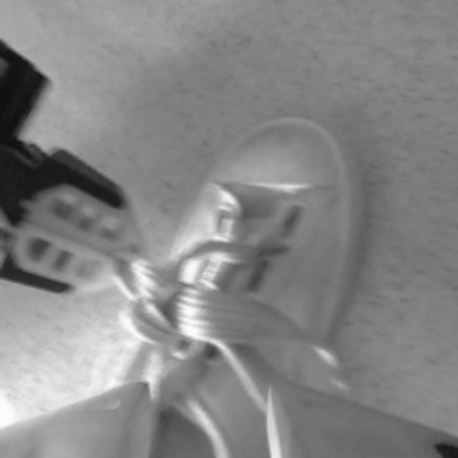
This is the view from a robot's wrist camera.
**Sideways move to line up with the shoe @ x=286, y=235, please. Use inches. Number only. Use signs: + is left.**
-1.5

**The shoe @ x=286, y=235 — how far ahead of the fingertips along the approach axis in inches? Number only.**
4.3

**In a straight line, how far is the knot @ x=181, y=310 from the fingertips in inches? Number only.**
2.6

